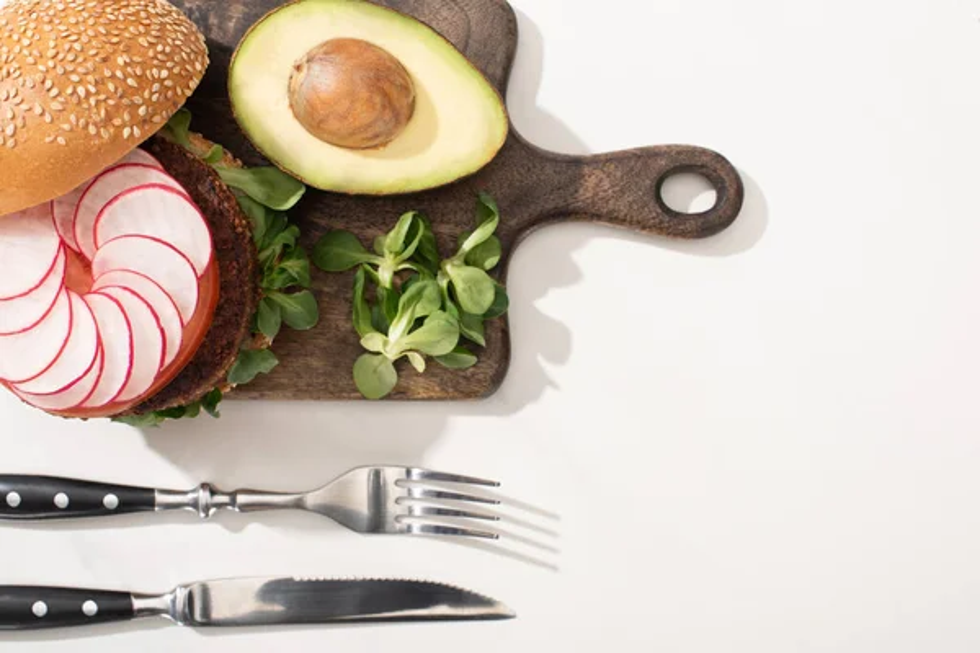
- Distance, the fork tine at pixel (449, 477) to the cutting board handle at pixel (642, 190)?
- 130 mm
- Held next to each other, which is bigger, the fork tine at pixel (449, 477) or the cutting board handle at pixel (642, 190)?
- The cutting board handle
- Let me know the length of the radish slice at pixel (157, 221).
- 37 mm
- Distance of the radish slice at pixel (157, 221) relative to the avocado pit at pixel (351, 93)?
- 78 mm
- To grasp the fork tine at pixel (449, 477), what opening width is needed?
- 3 mm
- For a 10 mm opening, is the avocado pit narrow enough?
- No
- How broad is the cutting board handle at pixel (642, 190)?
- 32 mm
